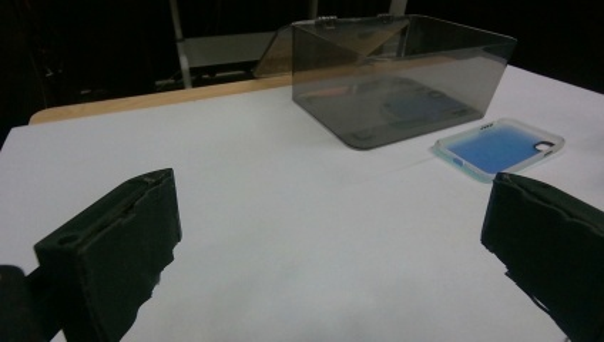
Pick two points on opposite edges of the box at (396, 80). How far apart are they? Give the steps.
Real span ≈ 25.9 cm
Edge pixels: (292, 85), (501, 76)
Span in pixels = √((501 − 292)² + (85 − 76)²) = 209 px
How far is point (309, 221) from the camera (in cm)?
24.8
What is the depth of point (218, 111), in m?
0.397
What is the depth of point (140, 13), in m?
1.363
